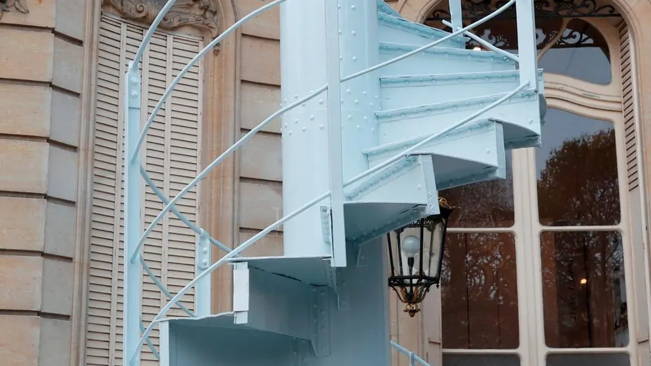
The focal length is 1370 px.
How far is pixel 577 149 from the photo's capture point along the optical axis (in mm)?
8103

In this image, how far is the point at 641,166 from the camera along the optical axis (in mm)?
7733

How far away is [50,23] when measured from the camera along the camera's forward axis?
22.8 ft

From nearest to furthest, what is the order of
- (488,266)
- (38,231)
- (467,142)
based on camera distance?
1. (467,142)
2. (38,231)
3. (488,266)

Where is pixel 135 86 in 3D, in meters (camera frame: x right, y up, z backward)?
(-0.70, 0.35, -5.01)

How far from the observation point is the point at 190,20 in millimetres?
7733

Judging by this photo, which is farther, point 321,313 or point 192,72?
point 192,72

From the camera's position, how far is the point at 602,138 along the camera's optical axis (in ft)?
26.7

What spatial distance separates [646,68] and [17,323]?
376cm

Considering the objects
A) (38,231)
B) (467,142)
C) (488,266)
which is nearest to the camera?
(467,142)

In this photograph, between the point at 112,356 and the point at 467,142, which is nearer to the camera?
the point at 467,142

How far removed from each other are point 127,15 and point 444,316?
2462 millimetres

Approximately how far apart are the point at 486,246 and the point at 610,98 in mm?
1173

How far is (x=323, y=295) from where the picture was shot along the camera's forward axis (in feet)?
16.2

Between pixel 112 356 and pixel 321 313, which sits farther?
pixel 112 356

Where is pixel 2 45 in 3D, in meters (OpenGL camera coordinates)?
(-1.62, 0.69, -6.86)

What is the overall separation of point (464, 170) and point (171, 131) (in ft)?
10.2

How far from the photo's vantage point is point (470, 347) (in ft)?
25.4

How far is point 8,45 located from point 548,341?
3.38 metres

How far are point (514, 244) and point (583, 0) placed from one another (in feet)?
4.97

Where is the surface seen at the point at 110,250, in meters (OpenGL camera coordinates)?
(-1.12, -0.35, -7.15)

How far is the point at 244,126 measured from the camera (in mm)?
7557

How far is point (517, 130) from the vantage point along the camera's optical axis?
4.59 meters
